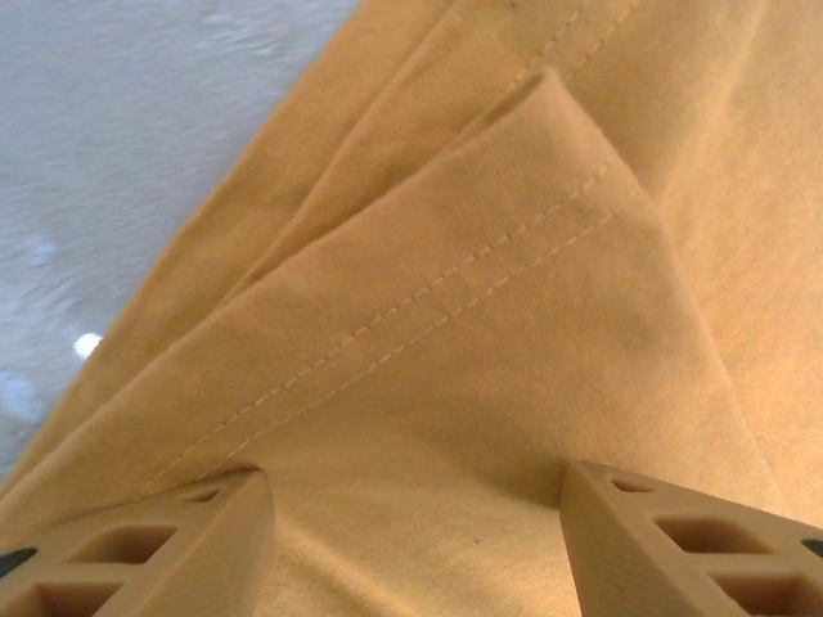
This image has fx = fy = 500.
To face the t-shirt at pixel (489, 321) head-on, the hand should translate 1.4 centimeters to the right and 3.1 centimeters up.
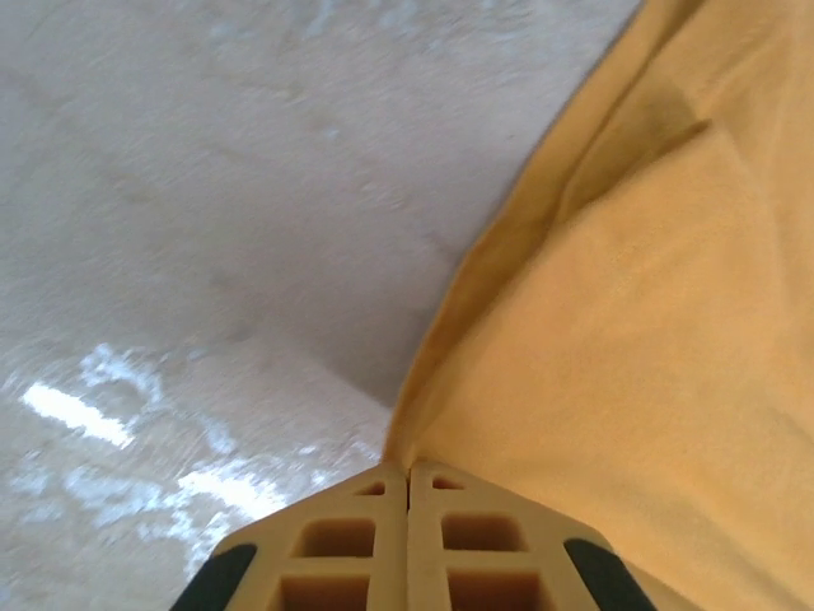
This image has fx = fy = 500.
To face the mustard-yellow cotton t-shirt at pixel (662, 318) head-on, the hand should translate 7.5 centimeters to the right and 0.4 centimeters up.
